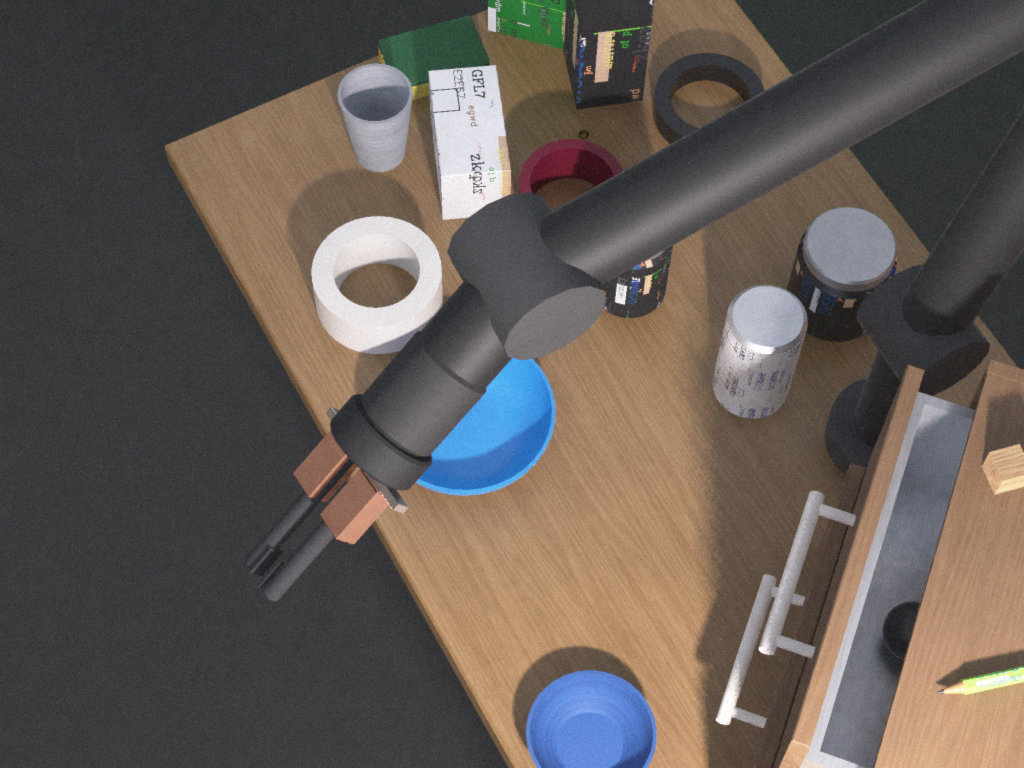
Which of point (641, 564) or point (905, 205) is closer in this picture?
point (641, 564)

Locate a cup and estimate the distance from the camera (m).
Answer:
(376, 104), 1.736 m

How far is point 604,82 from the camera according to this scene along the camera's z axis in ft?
5.753

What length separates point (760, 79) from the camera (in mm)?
1804

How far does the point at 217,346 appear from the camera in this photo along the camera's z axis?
270.8cm

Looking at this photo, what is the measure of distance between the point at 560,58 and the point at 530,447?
1.409ft

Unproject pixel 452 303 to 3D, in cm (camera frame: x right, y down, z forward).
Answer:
(-3.7, -5.0, 116.6)

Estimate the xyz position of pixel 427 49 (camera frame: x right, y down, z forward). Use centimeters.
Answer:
(-8.0, -31.8, 178.3)

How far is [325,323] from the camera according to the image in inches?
65.10

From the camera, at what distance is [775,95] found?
1.124 m

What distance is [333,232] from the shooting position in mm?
1658

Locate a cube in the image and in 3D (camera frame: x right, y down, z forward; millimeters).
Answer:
(1005, 469), at (319, 55, 1213)

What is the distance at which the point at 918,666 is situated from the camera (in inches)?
46.07

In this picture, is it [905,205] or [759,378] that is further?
[905,205]

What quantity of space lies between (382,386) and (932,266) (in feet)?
1.472

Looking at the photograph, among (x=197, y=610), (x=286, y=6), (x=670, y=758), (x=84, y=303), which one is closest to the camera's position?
(x=670, y=758)

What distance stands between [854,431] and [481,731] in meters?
1.003

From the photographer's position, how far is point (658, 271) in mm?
1613

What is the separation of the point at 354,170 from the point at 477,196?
13.0 centimetres
